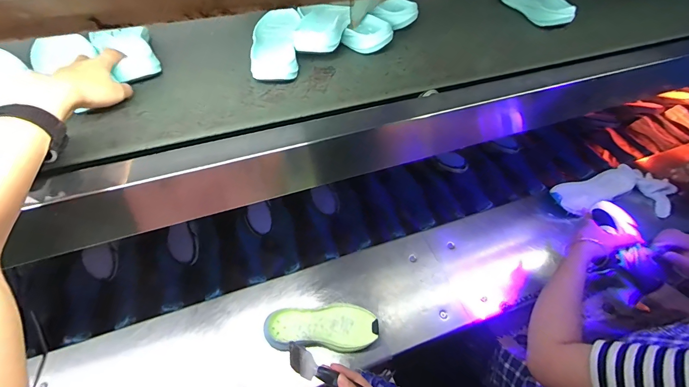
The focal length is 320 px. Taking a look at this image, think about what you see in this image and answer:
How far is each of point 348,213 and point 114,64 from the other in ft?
2.016

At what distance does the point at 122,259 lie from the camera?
81.9 centimetres

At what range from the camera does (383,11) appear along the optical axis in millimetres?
584

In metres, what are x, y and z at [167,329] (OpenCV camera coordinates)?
(-0.372, 0.287, 0.682)

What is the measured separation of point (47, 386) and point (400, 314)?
0.701m

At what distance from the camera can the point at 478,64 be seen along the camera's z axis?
21.88 inches

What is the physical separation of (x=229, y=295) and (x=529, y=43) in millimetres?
807

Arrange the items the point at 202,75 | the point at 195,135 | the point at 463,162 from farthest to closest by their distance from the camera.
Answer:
the point at 463,162
the point at 202,75
the point at 195,135

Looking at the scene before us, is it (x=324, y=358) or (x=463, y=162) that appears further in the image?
(x=463, y=162)

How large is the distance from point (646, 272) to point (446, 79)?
52.6cm

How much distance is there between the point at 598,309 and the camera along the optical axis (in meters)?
0.862

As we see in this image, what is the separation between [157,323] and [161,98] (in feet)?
1.576

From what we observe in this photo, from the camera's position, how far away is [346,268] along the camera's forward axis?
0.776 meters

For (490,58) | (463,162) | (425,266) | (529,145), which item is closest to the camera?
(490,58)

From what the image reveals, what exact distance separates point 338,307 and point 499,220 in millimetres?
559

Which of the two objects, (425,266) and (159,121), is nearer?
(159,121)

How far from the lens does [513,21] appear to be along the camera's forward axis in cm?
65.7

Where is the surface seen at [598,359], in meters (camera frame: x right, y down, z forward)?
(0.369, 0.242, 0.471)

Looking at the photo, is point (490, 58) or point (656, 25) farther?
point (656, 25)

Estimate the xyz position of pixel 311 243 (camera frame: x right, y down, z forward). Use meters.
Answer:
(-0.087, 0.133, 0.856)

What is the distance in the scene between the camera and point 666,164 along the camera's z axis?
102.4 cm

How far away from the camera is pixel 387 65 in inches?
21.31

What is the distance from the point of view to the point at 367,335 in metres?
0.649
